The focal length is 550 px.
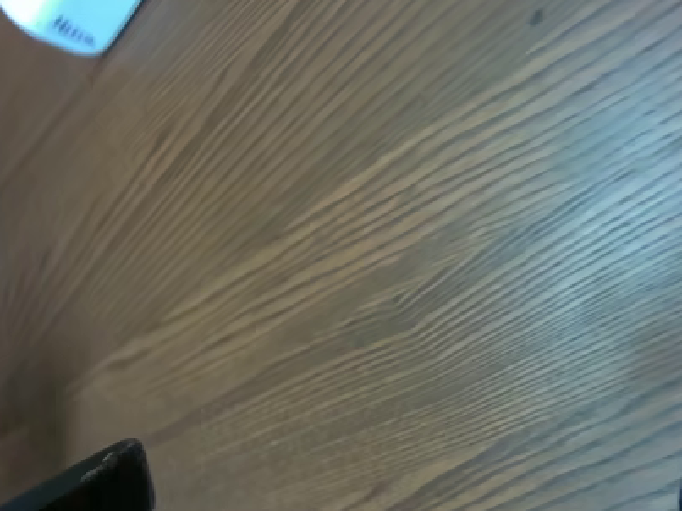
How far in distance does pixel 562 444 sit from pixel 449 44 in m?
0.208

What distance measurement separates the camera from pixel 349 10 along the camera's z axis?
12.61 inches

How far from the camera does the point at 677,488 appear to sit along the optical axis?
0.217 m

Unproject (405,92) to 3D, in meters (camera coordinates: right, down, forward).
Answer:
(0.036, -0.089, 0.298)

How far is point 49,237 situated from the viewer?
1.692 feet

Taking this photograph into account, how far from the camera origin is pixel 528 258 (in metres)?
0.258

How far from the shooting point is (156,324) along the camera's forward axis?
42.9 centimetres

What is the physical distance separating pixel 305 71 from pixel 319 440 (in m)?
0.224

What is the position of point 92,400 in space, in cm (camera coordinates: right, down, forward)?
(-20.4, 12.0, 48.1)

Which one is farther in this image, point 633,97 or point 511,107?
point 511,107

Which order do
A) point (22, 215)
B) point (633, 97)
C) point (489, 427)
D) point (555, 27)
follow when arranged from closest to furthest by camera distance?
point (633, 97) → point (555, 27) → point (489, 427) → point (22, 215)

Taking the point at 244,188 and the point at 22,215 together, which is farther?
the point at 22,215

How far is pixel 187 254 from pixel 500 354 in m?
0.239

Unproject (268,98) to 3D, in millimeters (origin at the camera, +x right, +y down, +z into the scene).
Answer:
(-44, -99, 358)

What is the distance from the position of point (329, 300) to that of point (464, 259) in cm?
9.1

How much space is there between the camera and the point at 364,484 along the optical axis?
317 mm

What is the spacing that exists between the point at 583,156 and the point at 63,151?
1.420ft

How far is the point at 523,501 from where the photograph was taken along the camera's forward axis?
25.9 centimetres

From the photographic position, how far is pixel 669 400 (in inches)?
8.64

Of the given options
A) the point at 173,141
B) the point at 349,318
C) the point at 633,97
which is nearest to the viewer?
the point at 633,97

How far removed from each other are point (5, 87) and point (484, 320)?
51.4 cm

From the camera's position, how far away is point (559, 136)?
248 millimetres

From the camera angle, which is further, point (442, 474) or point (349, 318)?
point (349, 318)
